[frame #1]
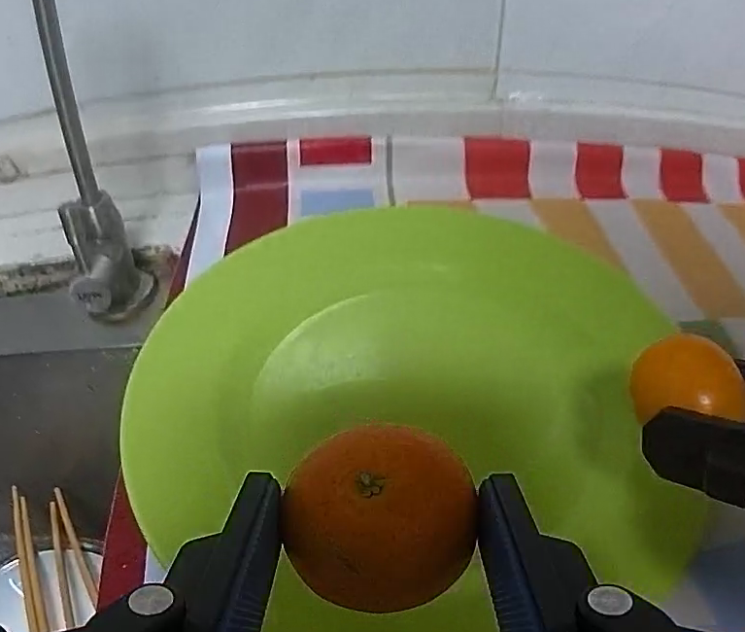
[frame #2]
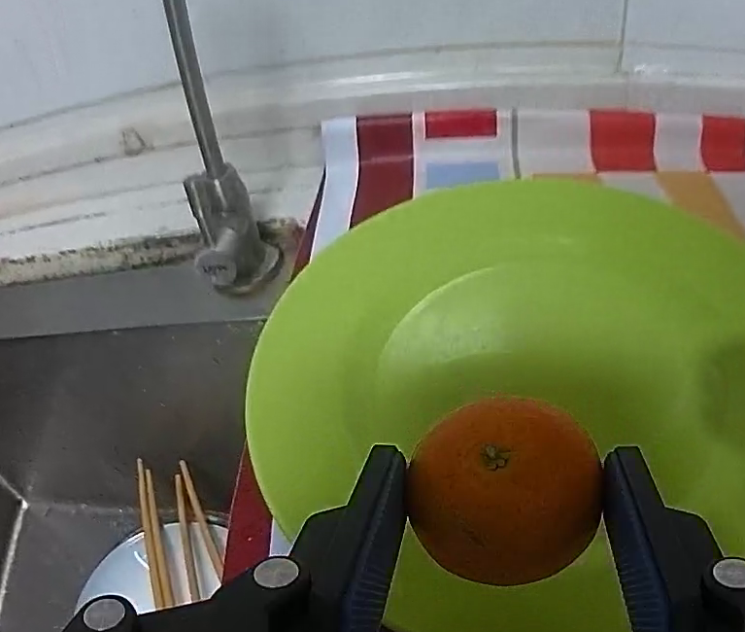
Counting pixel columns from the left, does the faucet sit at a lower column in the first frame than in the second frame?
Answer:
yes
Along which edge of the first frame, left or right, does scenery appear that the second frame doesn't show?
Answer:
right
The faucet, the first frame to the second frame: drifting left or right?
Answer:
right
